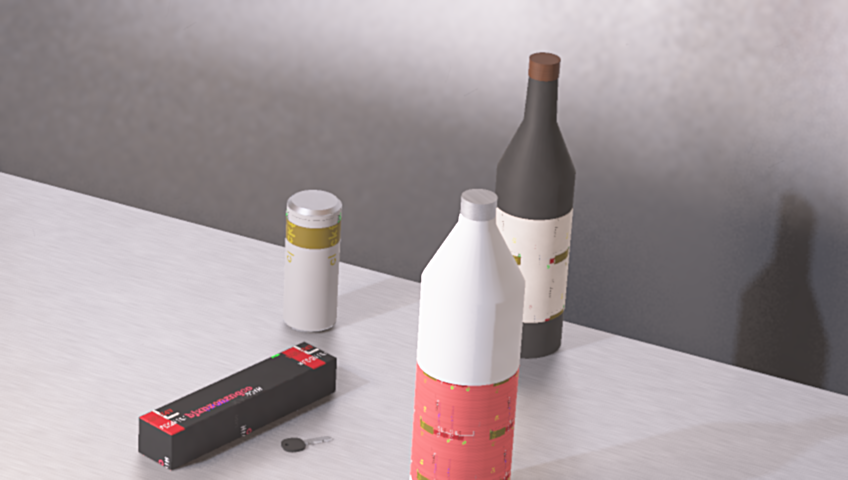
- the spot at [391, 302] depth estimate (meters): 2.91
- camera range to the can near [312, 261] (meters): 2.80
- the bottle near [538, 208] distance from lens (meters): 2.74
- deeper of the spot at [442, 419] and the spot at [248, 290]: spot at [248, 290]
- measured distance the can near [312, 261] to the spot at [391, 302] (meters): 0.14
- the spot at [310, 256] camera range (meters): 2.80
